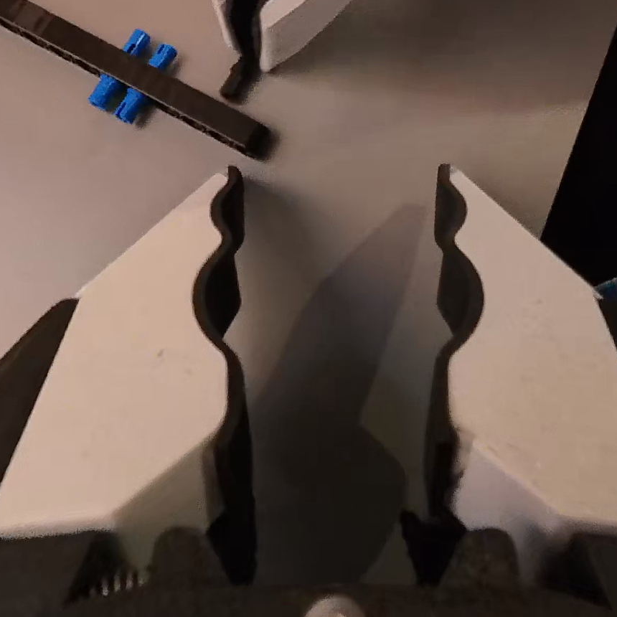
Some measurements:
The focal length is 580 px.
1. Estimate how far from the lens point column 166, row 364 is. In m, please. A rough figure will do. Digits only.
0.08
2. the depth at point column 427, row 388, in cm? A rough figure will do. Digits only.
15
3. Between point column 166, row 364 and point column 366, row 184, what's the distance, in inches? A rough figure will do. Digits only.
4
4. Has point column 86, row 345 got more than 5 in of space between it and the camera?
No.
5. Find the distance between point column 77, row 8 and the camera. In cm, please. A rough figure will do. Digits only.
15
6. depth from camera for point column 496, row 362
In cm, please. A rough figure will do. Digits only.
8
